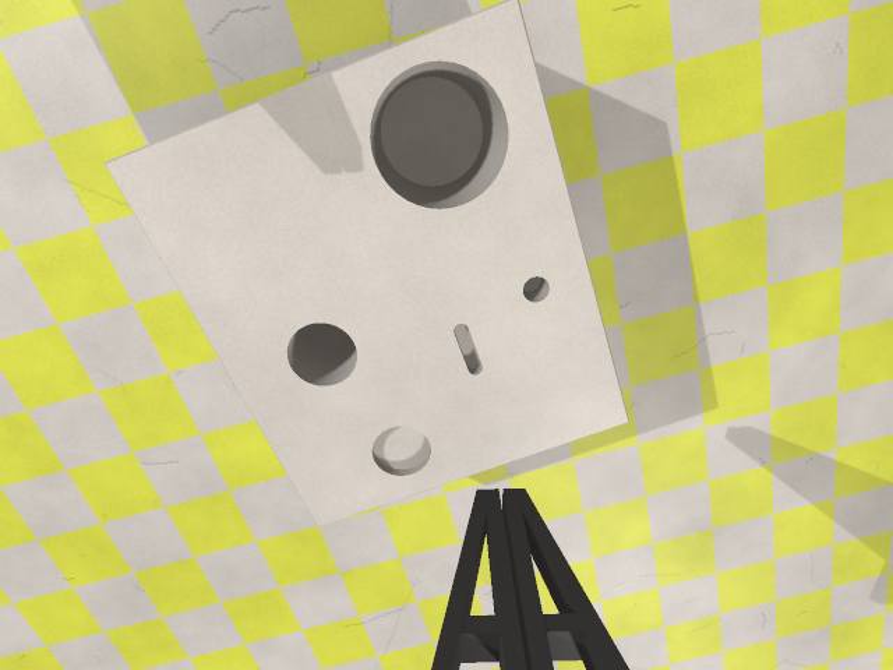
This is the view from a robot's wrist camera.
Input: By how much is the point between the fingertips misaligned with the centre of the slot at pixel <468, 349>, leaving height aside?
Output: 0.8 cm
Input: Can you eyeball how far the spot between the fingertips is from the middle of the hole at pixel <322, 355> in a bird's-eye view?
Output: 4.1 cm
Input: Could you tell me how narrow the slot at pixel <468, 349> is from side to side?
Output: 0.4 cm
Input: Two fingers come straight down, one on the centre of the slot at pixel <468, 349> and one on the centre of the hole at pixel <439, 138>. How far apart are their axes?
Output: 5.4 cm
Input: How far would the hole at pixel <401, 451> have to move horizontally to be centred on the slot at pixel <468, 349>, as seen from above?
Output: 3.7 cm
